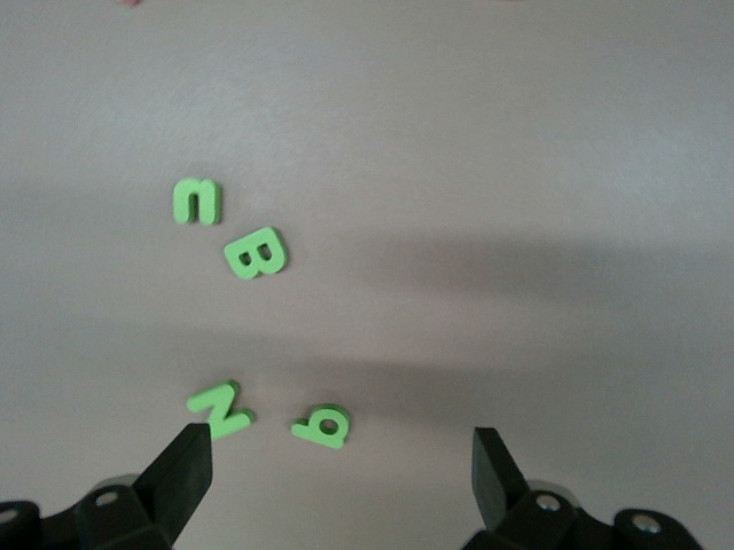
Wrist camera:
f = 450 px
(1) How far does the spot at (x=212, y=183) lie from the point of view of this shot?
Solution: 24.2 cm
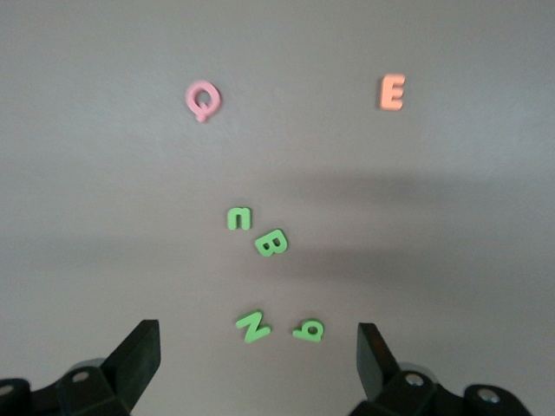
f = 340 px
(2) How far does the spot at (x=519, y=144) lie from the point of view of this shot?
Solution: 34.8 cm
